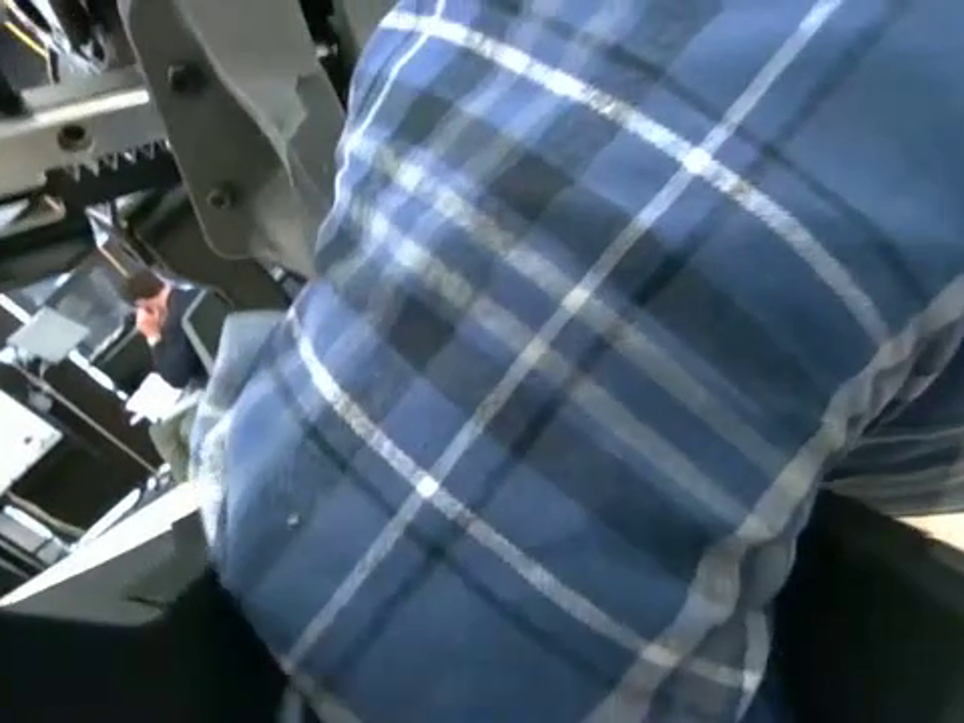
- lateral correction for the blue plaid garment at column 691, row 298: right
